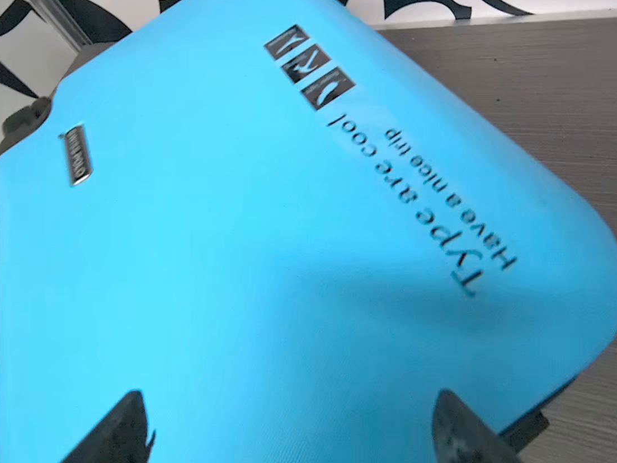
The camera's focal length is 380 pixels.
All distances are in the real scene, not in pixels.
The estimated distance from the spot at (26, 29) to the spot at (61, 196) is 67.6cm.
In camera coordinates, the spot at (497, 20) has a depth of 48.4cm.
The camera depth at the spot at (545, 327) is 14.2cm.
Measured from the camera, the spot at (43, 410) is 17.9cm away.
Along the optical axis, the spot at (26, 29) lies beyond the spot at (523, 167) by 50.1cm.
The spot at (396, 160) appears at a camera distance of 18.1cm.
As the crow flies, the spot at (396, 160) to the spot at (497, 20) is 43.3cm.
The spot at (61, 196) is at a depth of 23.6cm.
